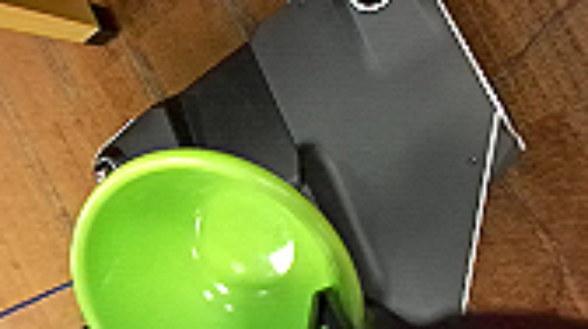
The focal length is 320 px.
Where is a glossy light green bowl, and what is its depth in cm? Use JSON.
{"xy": [208, 250], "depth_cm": 16.7}
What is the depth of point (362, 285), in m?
0.402
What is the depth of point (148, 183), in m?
0.139
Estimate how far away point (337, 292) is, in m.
0.135
